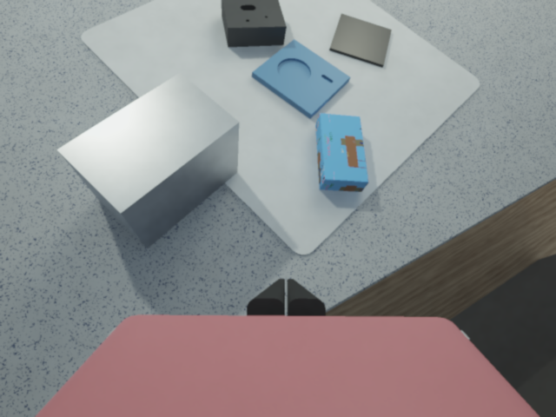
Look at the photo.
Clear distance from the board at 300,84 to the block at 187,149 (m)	0.12
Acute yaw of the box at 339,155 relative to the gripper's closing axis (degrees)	89
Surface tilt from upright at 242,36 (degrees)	0
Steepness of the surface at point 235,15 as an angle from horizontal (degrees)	0
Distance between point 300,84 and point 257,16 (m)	0.11
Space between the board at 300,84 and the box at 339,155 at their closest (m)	0.01
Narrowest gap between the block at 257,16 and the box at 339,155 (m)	0.14
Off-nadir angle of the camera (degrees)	26
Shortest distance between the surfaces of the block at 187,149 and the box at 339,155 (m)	0.09
